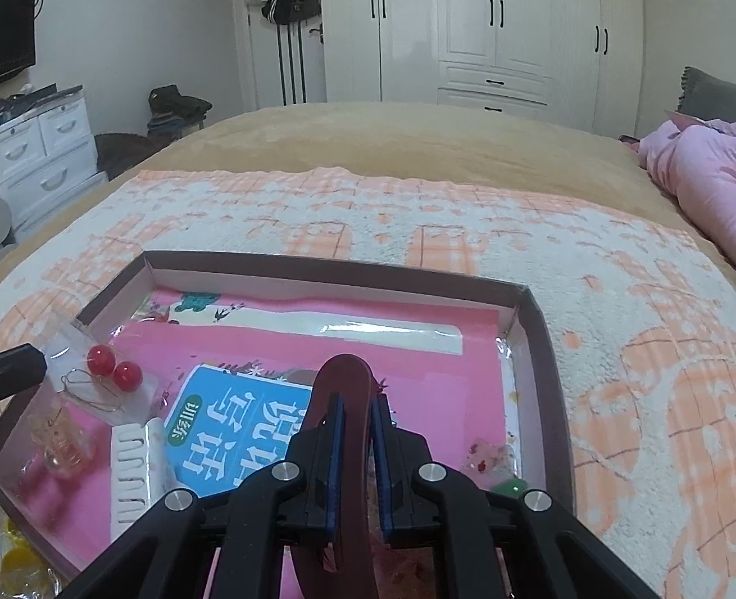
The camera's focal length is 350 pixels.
Q: In this image, is the point at <612, 129> over 4600 mm away from the camera? Yes or no?
A: No.
Q: Hey, which is nearer the camera, the point at <144, 430> or the point at <466, 168>?
A: point at <144, 430>
Q: Work out whether the point at <291, 309> or the point at <593, 459> is the more distant one.
A: point at <291, 309>
Q: Along the viewing direction, how far away is the point at <73, 411>, in mm? Number only.
A: 161
Q: How much distance separates the camera from the point at <327, 115>, in mm? Number only.
A: 1041
